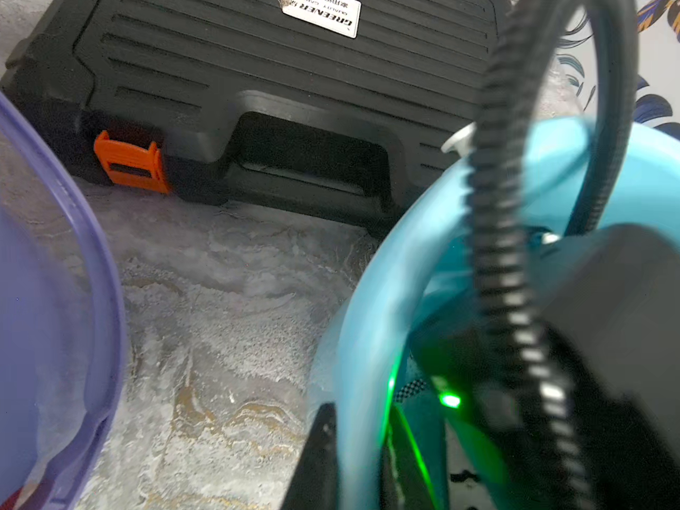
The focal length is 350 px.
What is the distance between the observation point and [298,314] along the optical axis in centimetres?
27.1

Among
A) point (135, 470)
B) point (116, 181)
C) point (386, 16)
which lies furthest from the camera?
point (386, 16)

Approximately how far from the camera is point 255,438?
24.3 cm

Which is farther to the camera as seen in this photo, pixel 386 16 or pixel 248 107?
pixel 386 16

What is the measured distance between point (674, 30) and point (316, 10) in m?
0.455

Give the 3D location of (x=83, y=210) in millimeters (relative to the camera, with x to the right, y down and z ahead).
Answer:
(-99, -17, 143)

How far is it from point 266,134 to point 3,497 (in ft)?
0.677

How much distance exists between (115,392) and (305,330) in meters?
0.127

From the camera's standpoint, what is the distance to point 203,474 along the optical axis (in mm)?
232

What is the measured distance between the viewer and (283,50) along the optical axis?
0.244 m

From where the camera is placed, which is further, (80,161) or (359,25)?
(359,25)

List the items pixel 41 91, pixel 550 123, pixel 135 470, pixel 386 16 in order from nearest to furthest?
1. pixel 550 123
2. pixel 41 91
3. pixel 135 470
4. pixel 386 16

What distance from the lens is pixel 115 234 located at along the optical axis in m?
0.260

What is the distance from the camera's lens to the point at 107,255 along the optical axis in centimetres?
15.1

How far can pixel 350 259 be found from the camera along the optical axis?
0.955ft

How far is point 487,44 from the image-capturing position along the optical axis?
300 mm

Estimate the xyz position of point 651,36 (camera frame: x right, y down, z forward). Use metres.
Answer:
(0.402, -0.264, 0.409)

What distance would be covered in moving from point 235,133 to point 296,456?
20.3 cm

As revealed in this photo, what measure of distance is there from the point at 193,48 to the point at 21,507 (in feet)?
0.748

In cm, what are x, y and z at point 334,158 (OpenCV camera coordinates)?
(-0.3, -7.0, 26.8)

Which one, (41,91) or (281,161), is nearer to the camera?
(41,91)

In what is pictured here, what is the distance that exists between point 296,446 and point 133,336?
0.127 metres

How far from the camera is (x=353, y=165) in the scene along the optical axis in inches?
10.66
